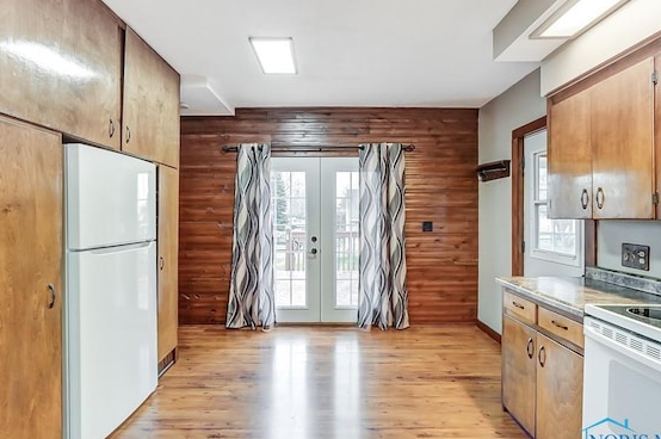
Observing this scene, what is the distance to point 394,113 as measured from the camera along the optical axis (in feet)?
16.4

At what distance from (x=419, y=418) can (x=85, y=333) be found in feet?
6.81

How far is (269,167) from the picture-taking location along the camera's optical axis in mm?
4876

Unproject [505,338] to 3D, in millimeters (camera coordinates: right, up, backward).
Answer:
(1140, -775, -2775)

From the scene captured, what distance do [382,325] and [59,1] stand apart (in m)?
4.06

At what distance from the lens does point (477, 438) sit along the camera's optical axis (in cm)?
254

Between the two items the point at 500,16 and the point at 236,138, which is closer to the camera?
the point at 500,16

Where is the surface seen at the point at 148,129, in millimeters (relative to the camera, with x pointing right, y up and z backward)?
(-1337, 661, -3126)

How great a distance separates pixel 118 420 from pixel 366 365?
6.50 feet

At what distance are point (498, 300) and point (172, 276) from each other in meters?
3.25

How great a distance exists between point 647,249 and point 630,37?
1130mm

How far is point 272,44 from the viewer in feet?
10.0

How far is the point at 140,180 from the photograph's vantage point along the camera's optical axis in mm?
2871

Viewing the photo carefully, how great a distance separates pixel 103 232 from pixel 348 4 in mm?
1922

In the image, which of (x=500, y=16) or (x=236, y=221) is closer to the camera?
(x=500, y=16)

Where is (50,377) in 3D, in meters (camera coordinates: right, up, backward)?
(-1.37, -0.77, -2.07)

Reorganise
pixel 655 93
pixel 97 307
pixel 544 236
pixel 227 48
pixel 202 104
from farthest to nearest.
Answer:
1. pixel 202 104
2. pixel 544 236
3. pixel 227 48
4. pixel 97 307
5. pixel 655 93

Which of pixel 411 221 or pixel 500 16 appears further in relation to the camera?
pixel 411 221

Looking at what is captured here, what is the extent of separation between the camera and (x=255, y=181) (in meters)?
4.85

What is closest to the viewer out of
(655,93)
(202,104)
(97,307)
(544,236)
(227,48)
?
(655,93)

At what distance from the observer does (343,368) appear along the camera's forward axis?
3.67m

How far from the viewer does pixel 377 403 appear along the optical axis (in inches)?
118

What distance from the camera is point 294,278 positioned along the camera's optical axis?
200 inches
